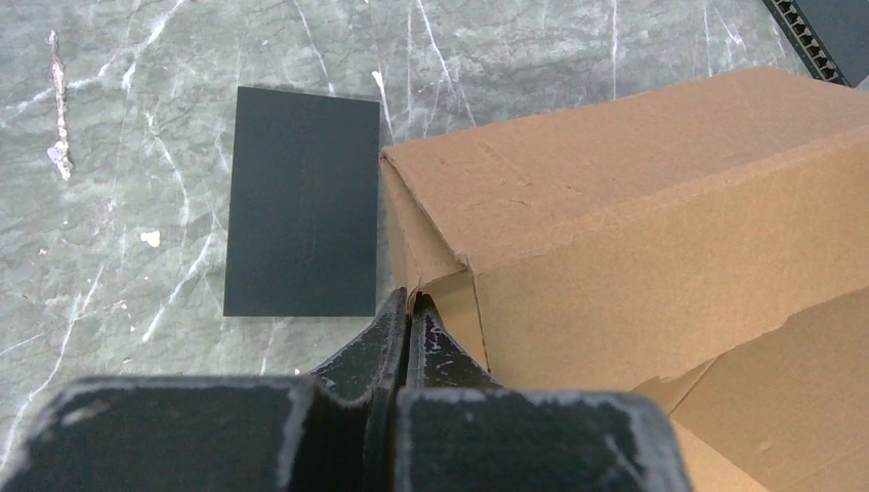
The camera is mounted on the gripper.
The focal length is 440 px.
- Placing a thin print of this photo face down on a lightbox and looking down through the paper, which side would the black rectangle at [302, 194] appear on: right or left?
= right
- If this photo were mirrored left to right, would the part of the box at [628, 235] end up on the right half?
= no
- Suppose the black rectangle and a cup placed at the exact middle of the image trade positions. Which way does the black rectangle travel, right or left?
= right
